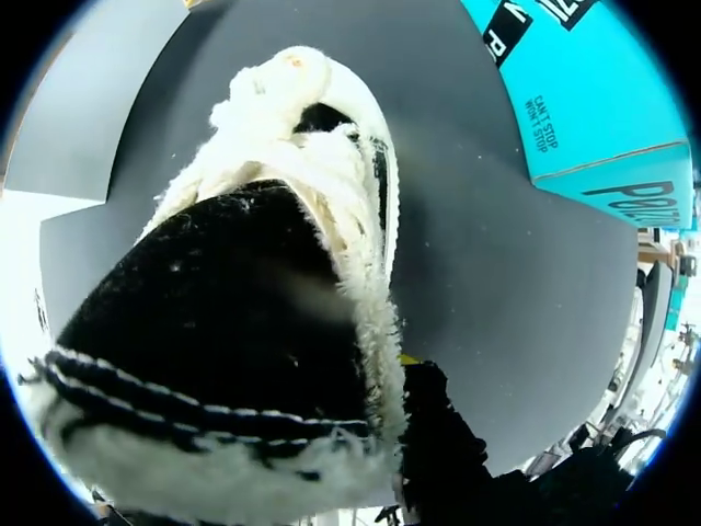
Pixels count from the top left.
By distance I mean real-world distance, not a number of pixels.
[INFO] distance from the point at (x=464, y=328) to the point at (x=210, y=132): 23.3 cm
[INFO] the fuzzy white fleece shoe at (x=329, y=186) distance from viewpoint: 5.5 cm
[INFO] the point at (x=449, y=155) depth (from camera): 13.7 cm
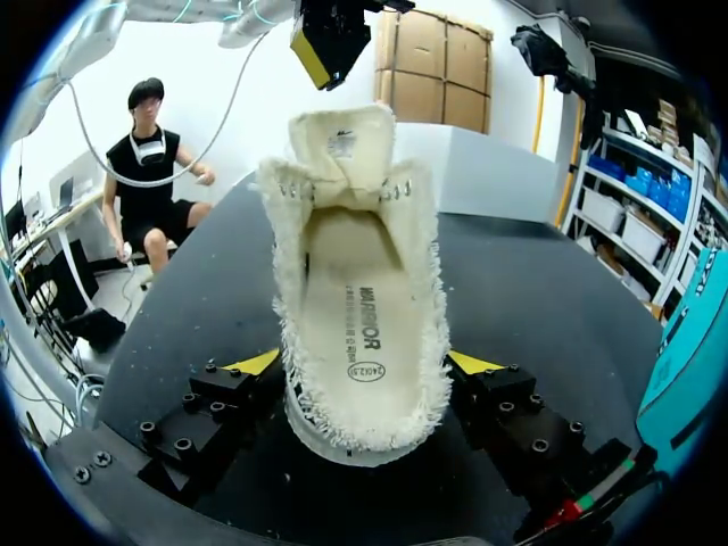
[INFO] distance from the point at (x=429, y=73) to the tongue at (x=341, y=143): 151.9 cm
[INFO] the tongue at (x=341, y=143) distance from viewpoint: 15.3 cm
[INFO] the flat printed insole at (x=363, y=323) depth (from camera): 13.1 cm
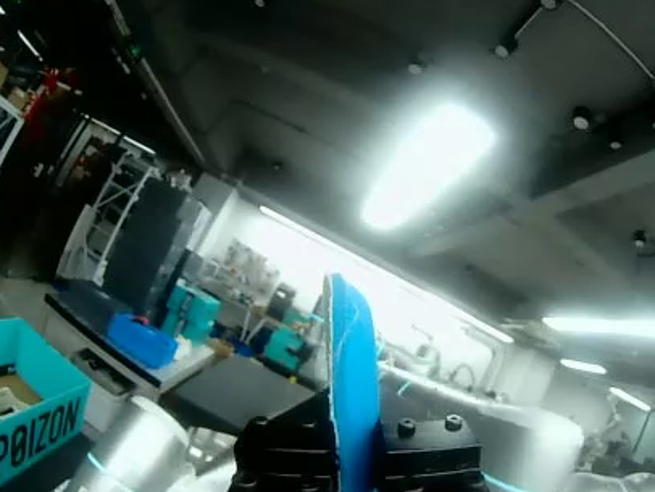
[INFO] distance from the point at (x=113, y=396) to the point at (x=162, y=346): 42.9 cm
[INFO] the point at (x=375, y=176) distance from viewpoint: 440.1 cm
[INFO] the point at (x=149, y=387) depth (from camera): 117.7 cm
